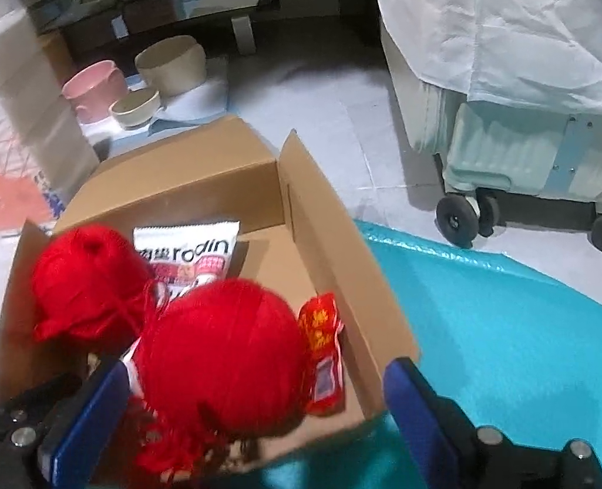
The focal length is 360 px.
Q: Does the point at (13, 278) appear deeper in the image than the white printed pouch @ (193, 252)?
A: Nope
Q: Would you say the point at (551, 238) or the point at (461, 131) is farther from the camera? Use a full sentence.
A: Of the pair the point at (551, 238) and the point at (461, 131), the one farther out is the point at (551, 238).
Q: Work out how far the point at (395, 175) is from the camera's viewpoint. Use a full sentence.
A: In camera coordinates, the point at (395, 175) has a depth of 44.3 cm.
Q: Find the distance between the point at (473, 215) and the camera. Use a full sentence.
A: The point at (473, 215) lies at roughly 33.1 cm from the camera.
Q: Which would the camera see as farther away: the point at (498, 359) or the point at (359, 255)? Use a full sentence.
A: Of the point at (498, 359) and the point at (359, 255), the one farther from the camera is the point at (498, 359).
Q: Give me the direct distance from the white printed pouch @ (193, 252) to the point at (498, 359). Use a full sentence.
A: The segment joining the white printed pouch @ (193, 252) and the point at (498, 359) has a length of 29.4 cm.
